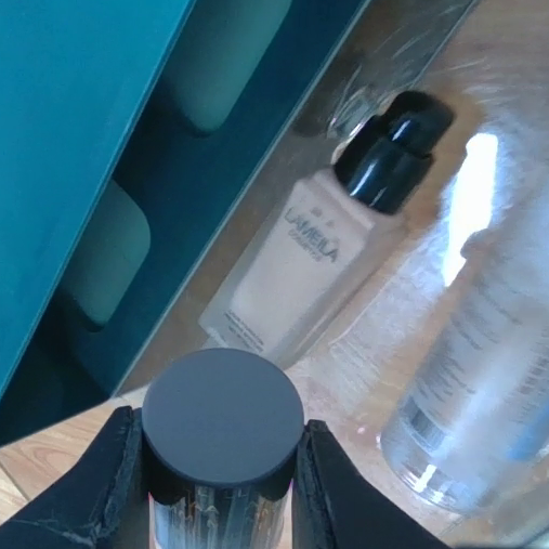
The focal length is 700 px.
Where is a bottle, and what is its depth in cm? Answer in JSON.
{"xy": [330, 236], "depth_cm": 20.6}
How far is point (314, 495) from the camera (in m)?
0.100
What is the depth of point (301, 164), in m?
0.327
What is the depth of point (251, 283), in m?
0.226
